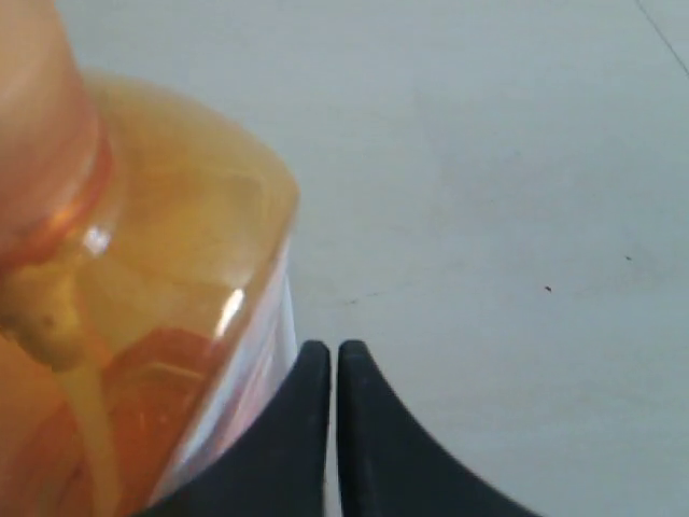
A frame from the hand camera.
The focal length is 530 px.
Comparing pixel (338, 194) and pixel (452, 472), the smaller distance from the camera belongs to pixel (452, 472).
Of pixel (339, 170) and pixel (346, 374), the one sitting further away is pixel (339, 170).
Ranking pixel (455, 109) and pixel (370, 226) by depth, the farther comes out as pixel (455, 109).
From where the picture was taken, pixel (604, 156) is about 40.1 cm away.
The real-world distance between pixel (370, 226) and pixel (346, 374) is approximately 24.3 cm.
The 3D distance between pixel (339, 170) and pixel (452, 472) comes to 30.5 cm.
